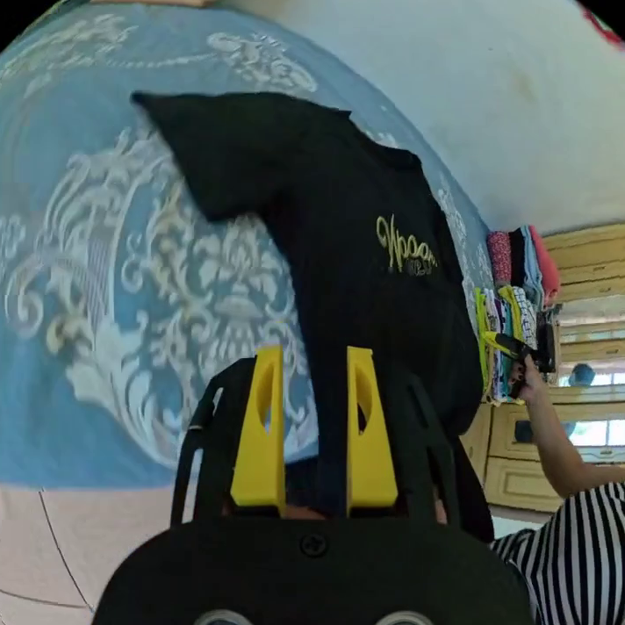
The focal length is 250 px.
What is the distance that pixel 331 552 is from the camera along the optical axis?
36mm

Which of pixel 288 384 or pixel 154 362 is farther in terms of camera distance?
pixel 288 384

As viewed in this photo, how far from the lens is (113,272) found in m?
0.16

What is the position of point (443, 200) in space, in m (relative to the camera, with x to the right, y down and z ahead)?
(0.454, -0.412, 0.762)

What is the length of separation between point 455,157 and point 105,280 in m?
1.33

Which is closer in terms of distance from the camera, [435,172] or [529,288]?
[435,172]

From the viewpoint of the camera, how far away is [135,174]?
18.4 cm

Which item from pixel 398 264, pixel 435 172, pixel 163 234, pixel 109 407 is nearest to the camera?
pixel 109 407

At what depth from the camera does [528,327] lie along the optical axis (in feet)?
2.12

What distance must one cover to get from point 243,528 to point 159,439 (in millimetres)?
160

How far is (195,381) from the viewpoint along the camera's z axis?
7.25 inches

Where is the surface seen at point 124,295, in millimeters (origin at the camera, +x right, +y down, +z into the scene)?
(-148, -20, 162)

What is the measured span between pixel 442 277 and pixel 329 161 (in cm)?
37.0

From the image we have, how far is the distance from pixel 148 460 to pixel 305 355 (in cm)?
18.5

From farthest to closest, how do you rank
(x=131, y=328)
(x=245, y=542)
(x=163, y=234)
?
(x=163, y=234)
(x=131, y=328)
(x=245, y=542)

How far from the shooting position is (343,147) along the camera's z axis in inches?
15.59

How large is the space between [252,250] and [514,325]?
0.86m

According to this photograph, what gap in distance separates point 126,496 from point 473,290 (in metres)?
1.03

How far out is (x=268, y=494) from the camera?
5.3cm

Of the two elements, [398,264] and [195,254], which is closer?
[195,254]

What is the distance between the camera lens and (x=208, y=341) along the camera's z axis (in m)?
0.20

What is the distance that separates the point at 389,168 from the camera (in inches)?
19.91

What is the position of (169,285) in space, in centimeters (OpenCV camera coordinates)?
(-11.9, -2.6, 18.8)
